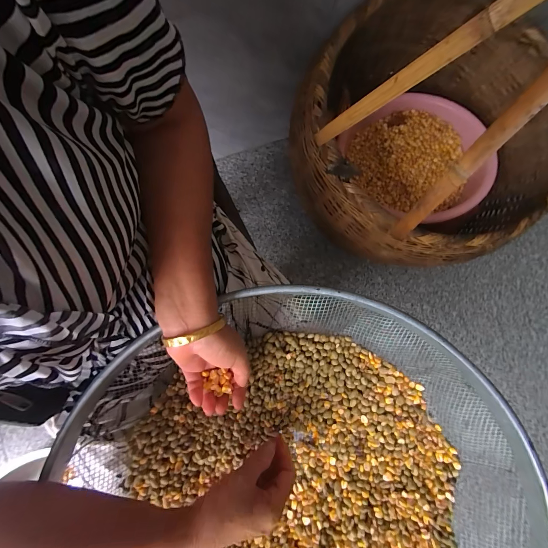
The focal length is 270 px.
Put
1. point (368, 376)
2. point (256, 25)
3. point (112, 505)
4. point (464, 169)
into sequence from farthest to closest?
point (256, 25) → point (368, 376) → point (464, 169) → point (112, 505)

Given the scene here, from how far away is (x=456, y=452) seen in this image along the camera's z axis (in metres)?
0.34

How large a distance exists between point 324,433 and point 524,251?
0.86 metres

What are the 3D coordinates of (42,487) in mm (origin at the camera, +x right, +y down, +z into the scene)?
(-211, 196, 250)

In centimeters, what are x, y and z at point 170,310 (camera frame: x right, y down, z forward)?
(-9.5, 3.3, 25.2)

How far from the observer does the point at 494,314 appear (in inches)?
30.29

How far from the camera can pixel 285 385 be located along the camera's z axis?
1.175 feet

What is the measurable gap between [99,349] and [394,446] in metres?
0.36

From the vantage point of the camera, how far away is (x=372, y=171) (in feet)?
2.00

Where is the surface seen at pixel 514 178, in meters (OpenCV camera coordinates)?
(0.530, -0.211, 0.603)

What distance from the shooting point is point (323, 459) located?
36.0 cm

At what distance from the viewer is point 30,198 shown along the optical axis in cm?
14.3

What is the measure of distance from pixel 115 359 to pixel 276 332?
18.4cm

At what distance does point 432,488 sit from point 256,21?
74.6 centimetres

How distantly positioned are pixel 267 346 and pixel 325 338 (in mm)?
77

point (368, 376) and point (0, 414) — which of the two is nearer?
point (0, 414)

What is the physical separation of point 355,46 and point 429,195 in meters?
0.46

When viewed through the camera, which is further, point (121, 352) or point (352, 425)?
point (352, 425)

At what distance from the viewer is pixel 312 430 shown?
1.184ft

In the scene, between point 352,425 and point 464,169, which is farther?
point 352,425

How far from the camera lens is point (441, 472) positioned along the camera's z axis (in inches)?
13.31

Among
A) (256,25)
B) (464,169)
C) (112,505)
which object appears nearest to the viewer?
(112,505)

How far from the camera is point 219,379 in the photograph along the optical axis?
31.3cm
